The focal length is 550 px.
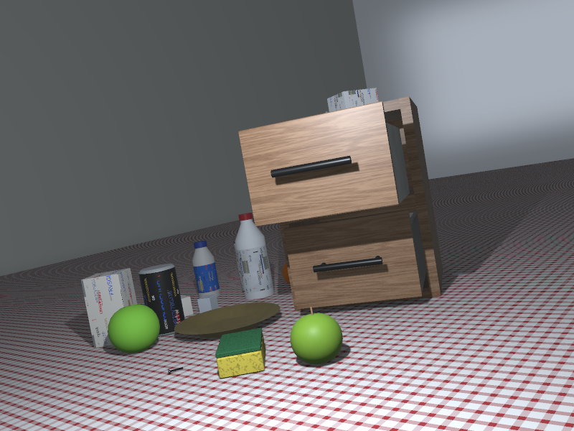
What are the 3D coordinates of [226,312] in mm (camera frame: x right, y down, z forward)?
(-115, 183, 1044)

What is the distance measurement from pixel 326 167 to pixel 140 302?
81.9 cm

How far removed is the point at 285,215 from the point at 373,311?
0.807 feet

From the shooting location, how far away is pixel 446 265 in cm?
117.8

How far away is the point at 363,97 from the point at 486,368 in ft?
1.931

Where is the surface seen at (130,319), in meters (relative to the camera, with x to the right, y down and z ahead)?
(-0.252, 0.166, 0.885)

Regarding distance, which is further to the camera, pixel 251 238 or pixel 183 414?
pixel 251 238

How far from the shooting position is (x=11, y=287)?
7.465 ft

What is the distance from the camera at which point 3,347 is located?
113.9 cm

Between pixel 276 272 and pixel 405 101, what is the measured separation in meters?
0.696

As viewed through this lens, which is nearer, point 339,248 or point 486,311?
point 486,311

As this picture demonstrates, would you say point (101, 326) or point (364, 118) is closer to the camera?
point (364, 118)

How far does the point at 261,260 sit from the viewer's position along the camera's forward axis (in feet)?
3.862

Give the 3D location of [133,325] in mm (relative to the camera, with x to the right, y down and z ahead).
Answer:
(-245, 175, 882)

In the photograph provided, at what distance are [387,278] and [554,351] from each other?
315mm

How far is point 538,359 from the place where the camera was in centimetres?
59.6

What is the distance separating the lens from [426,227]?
36.38 inches

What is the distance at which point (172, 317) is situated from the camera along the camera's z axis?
0.991m

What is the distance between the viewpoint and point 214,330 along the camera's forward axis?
37.62 inches

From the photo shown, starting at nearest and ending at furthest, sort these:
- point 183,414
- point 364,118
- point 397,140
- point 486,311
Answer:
point 183,414 < point 364,118 < point 486,311 < point 397,140

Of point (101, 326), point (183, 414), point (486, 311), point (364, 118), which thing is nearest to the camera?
point (183, 414)

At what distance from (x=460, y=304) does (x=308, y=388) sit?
0.347 m

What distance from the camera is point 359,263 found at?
0.864 m
